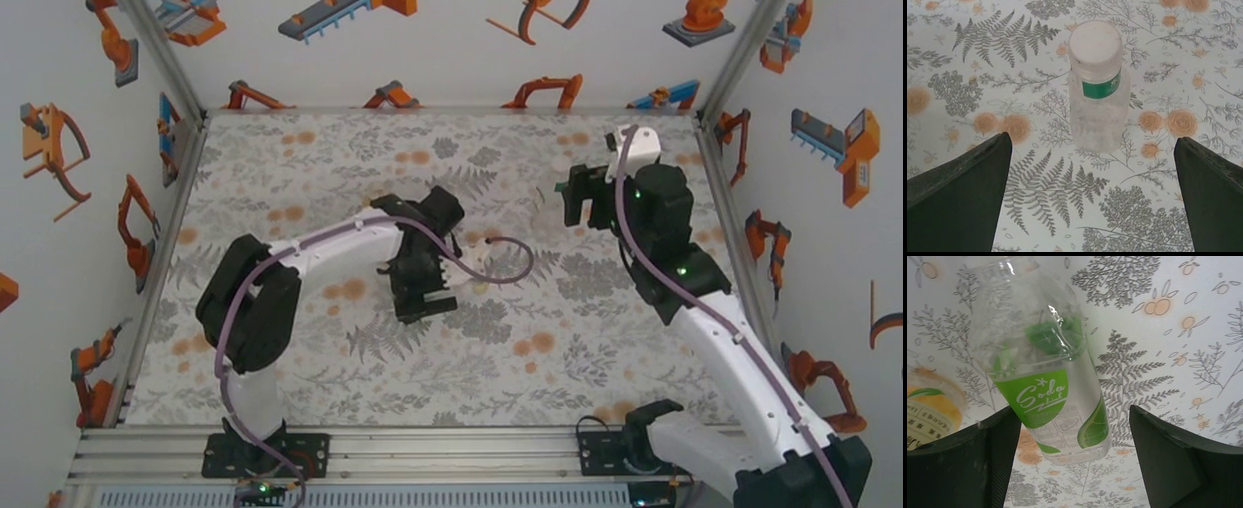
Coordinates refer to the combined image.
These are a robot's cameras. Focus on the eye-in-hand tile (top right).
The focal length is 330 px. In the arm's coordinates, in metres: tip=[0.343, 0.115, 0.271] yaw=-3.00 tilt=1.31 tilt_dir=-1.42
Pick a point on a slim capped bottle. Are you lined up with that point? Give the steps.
Slim capped bottle: pixel (1096, 97)
Going straight down, the gripper lands at: (1100, 211)
Gap right in the picture ≈ -0.002 m
Gap up in the picture ≈ 0.073 m
Picture right, in the arm's axes = (cos(yaw), sin(yaw)) = (cos(-3.00), sin(-3.00)) = (-0.990, -0.141)
Picture up, in the arm's axes = (-sin(yaw), cos(yaw)) = (0.141, -0.990)
Move = gap right * picture right + gap up * picture up = -0.002 * (-0.990, -0.141) + 0.073 * (0.141, -0.990) = (0.012, -0.072) m
New position = tip + move = (0.343, 0.115) + (0.012, -0.072) = (0.355, 0.043) m
Distance to move = sqrt(0.012^2 + (-0.072)^2) = 0.073 m
Lined up (within 0.02 m)? 0.073 >= 0.02, so no
